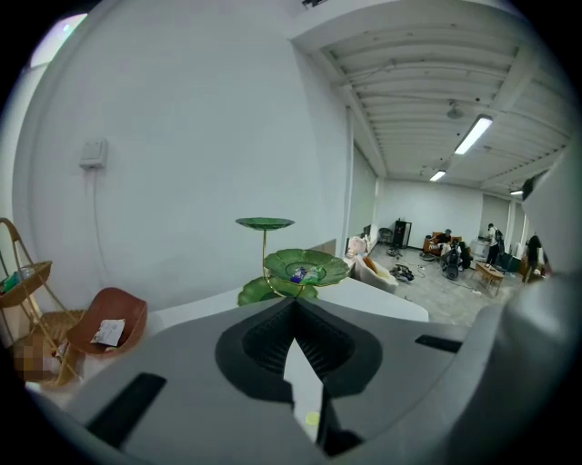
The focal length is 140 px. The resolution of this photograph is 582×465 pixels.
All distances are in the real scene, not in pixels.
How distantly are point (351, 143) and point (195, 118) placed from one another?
1687mm

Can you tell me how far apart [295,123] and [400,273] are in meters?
3.201

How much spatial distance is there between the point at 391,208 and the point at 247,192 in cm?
541.5

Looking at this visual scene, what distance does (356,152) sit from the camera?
227.1cm

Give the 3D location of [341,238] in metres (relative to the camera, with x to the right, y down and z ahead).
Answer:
(0.600, 0.094, 1.659)

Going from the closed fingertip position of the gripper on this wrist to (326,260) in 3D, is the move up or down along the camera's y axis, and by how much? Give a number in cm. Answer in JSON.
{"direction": "down", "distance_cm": 3.0}

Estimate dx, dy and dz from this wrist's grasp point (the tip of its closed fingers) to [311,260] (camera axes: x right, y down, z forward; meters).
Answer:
(0.045, 0.033, 0.284)

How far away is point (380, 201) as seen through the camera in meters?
4.396

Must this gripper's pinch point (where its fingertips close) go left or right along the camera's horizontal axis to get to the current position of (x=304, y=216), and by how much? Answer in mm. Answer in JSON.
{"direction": "right", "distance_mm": 69}

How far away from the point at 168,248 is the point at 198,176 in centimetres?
28.6

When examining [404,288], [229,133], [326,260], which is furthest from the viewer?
[404,288]

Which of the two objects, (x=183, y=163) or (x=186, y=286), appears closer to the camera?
(x=183, y=163)

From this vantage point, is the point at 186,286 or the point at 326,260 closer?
the point at 326,260

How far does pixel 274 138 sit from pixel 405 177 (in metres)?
5.323

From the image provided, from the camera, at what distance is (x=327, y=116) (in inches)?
40.89

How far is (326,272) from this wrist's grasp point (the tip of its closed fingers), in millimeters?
229

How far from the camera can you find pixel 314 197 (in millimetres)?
1051

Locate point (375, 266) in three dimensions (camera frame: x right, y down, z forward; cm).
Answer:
(142.8, 62.7, 215.5)

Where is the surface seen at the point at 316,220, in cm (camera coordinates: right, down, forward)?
(18.7, -8.9, 112.5)

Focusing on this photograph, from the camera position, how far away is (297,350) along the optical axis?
26.0 centimetres

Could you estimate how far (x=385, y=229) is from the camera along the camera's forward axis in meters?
4.649

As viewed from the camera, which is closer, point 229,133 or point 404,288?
point 229,133

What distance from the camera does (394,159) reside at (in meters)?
3.035

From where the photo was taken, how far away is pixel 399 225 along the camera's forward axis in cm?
427.2

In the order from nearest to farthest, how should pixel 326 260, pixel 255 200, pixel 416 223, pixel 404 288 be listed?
pixel 326 260 → pixel 255 200 → pixel 404 288 → pixel 416 223

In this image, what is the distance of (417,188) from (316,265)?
565.4cm

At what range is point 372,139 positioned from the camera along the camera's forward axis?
206.7 centimetres
